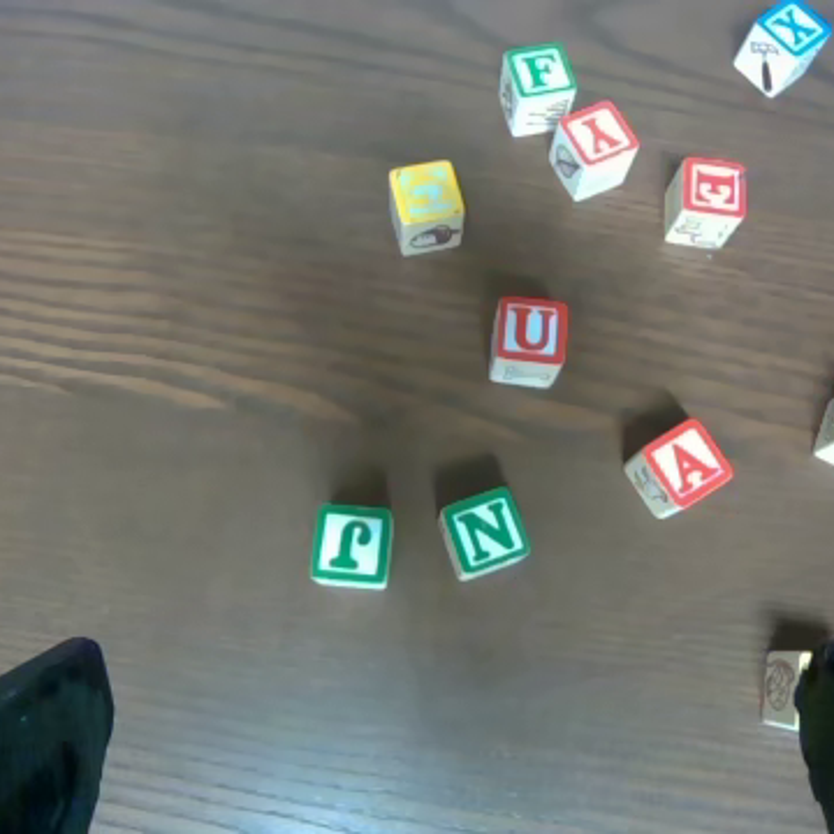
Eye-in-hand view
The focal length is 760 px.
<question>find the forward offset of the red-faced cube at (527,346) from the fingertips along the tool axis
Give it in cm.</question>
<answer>23.8</answer>
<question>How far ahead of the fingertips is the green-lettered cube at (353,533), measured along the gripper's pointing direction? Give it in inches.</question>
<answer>7.1</answer>
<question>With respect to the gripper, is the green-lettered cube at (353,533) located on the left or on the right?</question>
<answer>left</answer>
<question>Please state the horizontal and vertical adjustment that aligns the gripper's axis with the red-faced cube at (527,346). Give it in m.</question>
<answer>right: 0.035, down: 0.044</answer>
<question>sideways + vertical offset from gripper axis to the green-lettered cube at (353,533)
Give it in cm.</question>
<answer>left: 3.7, down: 10.2</answer>
